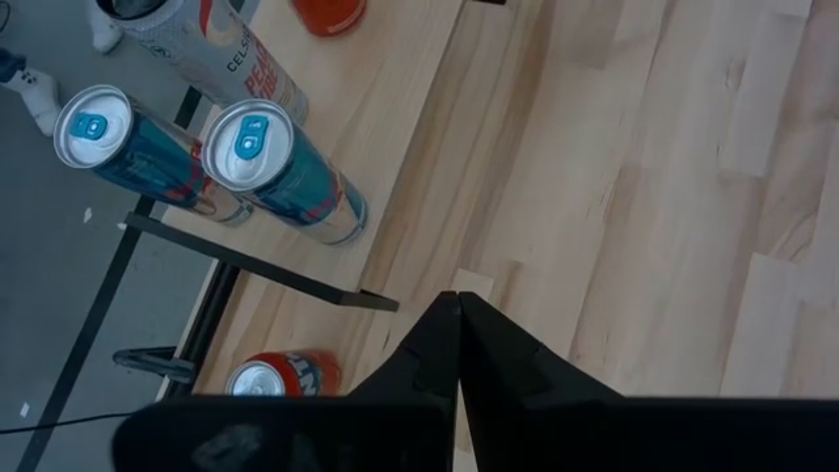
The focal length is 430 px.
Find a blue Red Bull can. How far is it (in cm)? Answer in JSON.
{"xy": [264, 161], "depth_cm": 21.5}
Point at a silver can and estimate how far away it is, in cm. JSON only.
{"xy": [193, 32], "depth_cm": 24.2}
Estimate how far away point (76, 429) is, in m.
1.430
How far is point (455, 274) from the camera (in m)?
0.466
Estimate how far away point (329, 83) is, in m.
0.373
